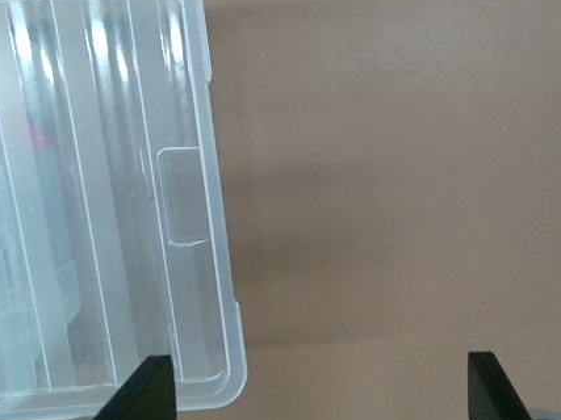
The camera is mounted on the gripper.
Could you tell me the side and height adjustment to line the gripper up with the lid at (76, 190)? Tell me briefly.
About 24.0 cm left and 1.3 cm up.

Suppose you drive the end effector forward by 40 cm. Would you still come up short of the lid at (76, 190)? Answer yes or no.
No

